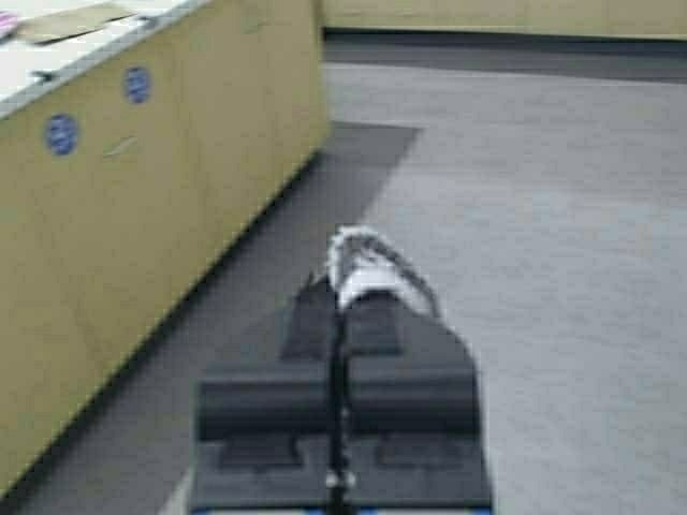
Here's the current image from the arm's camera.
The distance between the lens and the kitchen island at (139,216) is 1.74 meters.
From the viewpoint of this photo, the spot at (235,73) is 2.03 meters away.
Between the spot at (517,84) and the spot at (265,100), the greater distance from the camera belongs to the spot at (517,84).
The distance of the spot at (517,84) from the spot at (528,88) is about 0.07 meters.
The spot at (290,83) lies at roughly 2.34 meters from the camera.
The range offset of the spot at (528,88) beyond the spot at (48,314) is 1.56 meters.
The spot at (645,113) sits 2.77 meters from the camera.
